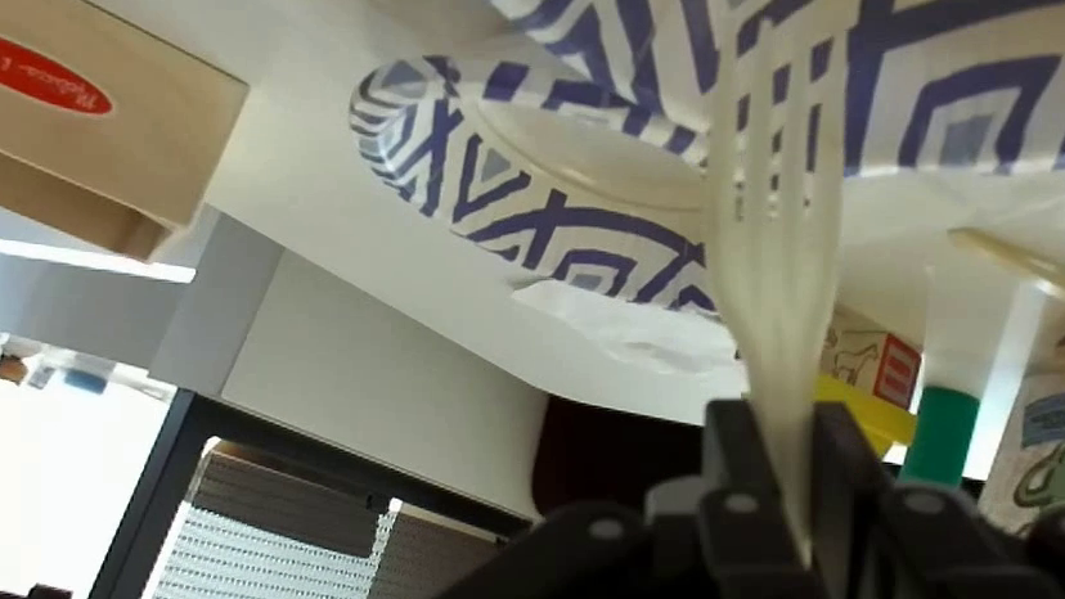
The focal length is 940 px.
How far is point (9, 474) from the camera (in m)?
1.744
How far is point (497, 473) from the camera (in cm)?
141.3
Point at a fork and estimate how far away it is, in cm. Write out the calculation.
Pixel: (771, 207)
Endpoints: (712, 286), (835, 292)
Apparent size = sqrt((835 - 712)^2 + (292 - 286)^2) = 123 px
True size ≈ 2.3 cm
Depth = focal length * true size / apparent size = 940 * 2.3 / 123 = 17.6 cm
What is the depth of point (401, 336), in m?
1.222
